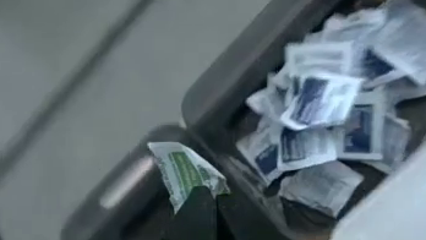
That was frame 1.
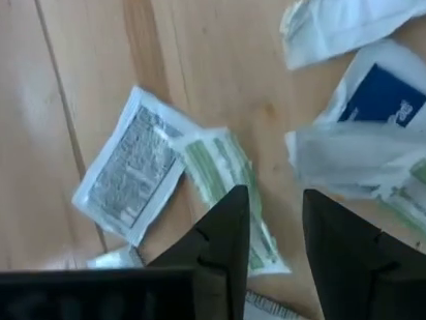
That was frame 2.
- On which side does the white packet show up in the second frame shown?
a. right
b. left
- b
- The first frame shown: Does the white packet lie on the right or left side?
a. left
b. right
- b
